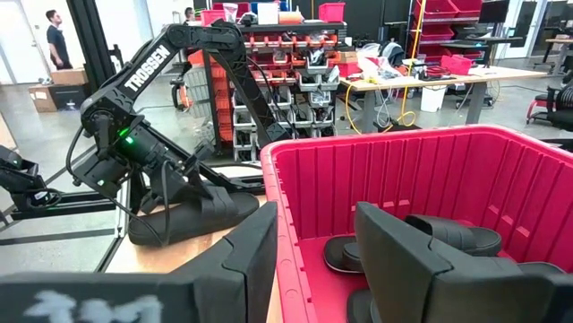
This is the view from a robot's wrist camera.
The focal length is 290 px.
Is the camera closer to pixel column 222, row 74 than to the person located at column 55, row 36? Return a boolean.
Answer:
true
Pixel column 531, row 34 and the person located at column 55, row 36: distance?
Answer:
I'd say 7.472 m.
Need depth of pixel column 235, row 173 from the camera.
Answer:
About 0.801 m from the camera.
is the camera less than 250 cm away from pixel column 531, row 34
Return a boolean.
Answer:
false
